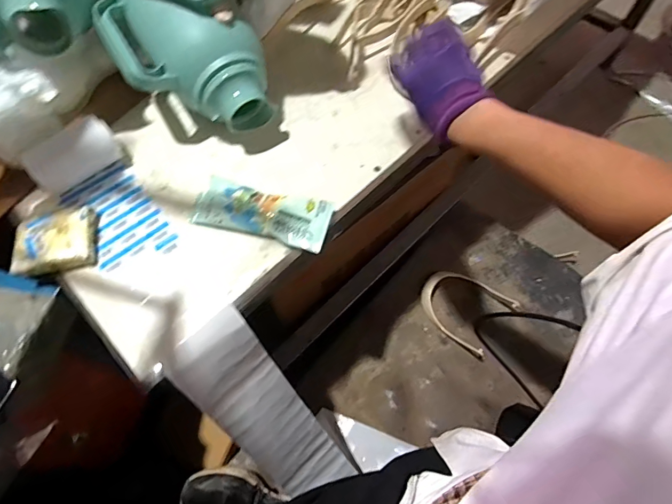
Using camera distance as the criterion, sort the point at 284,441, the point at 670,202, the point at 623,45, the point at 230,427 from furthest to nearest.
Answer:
the point at 623,45, the point at 284,441, the point at 230,427, the point at 670,202

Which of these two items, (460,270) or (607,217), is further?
(460,270)

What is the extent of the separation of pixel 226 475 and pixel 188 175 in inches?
22.12

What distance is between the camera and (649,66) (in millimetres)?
1509

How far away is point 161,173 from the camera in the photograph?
2.030 ft

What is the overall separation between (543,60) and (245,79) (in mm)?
1511

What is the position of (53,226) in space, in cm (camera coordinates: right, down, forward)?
(-38.0, -3.4, 55.4)

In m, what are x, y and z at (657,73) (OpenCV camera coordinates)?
(1.124, -0.625, 1.502)

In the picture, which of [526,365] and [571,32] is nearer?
[526,365]

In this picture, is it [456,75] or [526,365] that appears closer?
[456,75]

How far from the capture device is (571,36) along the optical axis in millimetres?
1543

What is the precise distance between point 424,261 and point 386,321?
18.3 cm

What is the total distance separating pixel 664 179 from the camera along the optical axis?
1.229 feet

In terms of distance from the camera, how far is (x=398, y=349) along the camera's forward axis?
3.200ft

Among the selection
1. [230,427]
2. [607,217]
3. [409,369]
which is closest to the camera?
[607,217]

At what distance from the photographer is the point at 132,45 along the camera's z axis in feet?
1.83

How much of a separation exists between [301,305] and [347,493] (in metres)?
0.53

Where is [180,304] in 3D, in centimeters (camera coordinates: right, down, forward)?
(-19.8, 6.7, 52.7)

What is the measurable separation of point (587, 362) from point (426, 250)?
2.596 feet

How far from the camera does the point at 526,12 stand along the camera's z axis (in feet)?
2.17

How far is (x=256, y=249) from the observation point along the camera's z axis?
563 mm

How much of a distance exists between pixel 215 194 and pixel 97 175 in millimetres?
200

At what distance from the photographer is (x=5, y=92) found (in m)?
0.60
